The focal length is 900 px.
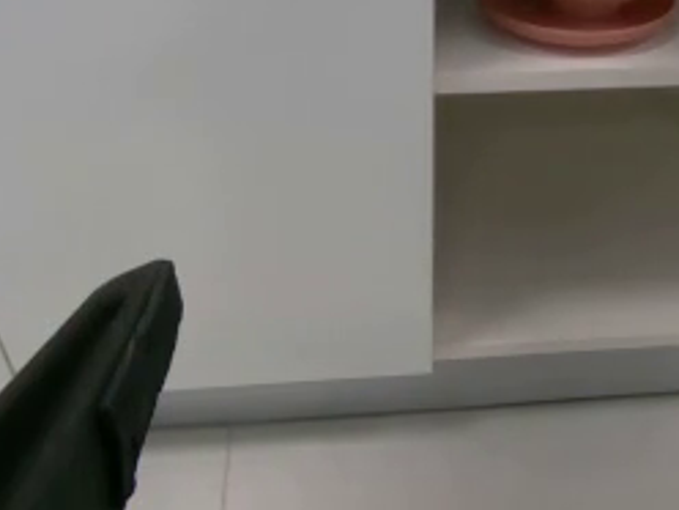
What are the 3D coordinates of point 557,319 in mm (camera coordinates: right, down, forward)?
(222, 66, 893)

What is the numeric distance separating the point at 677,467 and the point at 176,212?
550 mm

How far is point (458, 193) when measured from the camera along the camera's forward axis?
1048 millimetres

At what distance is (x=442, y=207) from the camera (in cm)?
103.0

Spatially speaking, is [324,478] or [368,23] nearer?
[368,23]

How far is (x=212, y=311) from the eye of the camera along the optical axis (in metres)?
0.816

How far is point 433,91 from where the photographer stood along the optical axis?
2.329 ft

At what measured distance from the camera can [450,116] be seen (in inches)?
45.15

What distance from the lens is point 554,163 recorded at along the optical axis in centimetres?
107.3

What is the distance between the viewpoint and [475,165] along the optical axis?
1.079 metres

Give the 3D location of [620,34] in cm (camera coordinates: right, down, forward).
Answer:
(22.8, -17.8, 72.3)

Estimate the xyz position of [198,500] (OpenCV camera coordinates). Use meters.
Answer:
(-0.138, 0.244, 0.896)

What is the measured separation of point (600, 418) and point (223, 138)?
19.68 inches

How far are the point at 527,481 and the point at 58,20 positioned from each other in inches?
22.94

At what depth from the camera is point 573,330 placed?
0.881 metres

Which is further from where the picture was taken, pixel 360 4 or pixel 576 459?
pixel 576 459

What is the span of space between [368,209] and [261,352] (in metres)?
0.181

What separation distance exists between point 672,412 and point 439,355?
279mm

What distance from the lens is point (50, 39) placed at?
0.673 meters

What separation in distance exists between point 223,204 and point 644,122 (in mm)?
615
